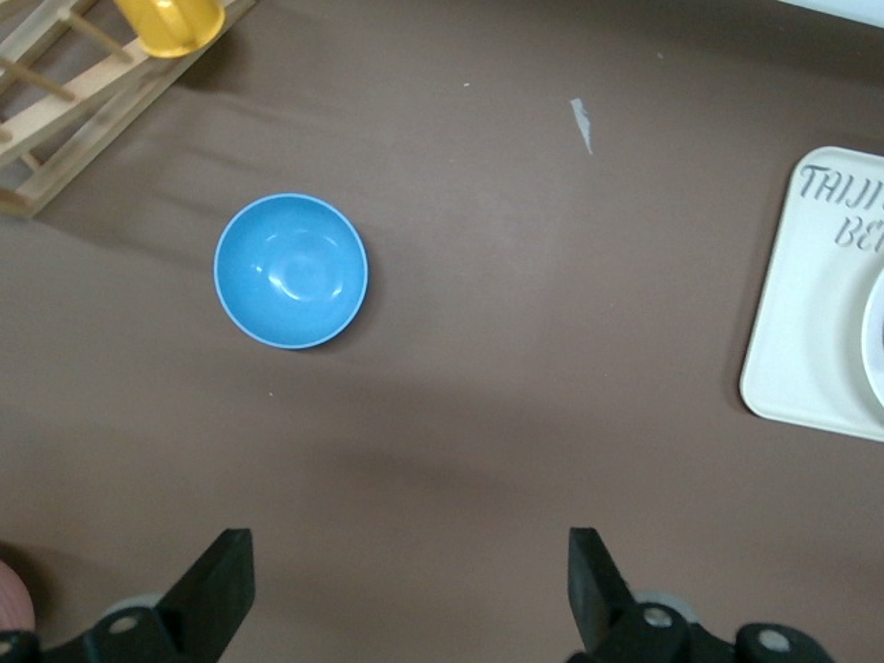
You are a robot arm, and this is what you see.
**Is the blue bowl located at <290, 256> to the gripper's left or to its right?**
left

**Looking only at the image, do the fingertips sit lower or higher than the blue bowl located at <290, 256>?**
lower

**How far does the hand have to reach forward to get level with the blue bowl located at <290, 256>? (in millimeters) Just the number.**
346

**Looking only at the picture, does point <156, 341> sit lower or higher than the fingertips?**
higher

